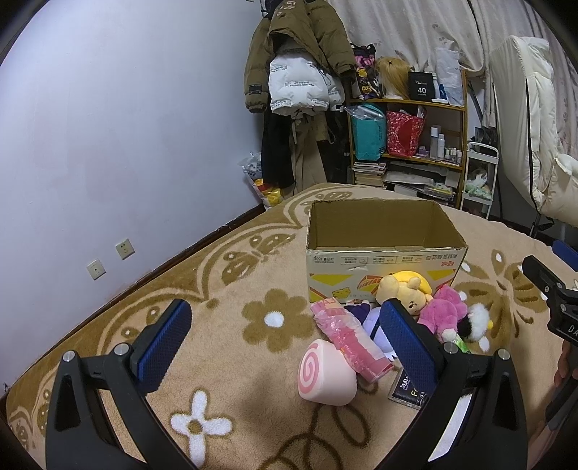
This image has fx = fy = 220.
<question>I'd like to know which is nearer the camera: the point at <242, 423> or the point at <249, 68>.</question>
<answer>the point at <242, 423></answer>
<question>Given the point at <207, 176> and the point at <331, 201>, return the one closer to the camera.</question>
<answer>the point at <331, 201></answer>
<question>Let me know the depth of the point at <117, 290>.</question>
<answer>954 millimeters</answer>
